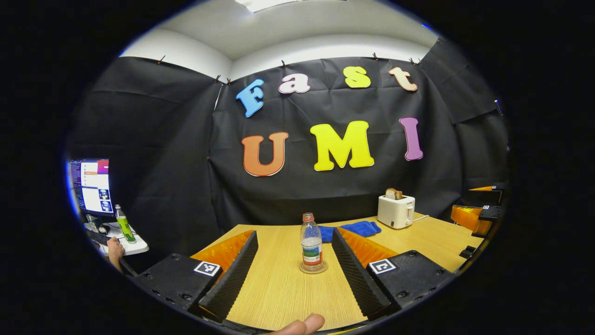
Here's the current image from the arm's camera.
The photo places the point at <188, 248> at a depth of 591 mm.
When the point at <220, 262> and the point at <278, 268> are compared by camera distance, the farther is the point at <278, 268>.
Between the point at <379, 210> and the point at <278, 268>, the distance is 585 mm.
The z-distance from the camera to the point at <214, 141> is 878 mm.
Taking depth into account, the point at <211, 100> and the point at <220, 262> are 1239 mm apart.
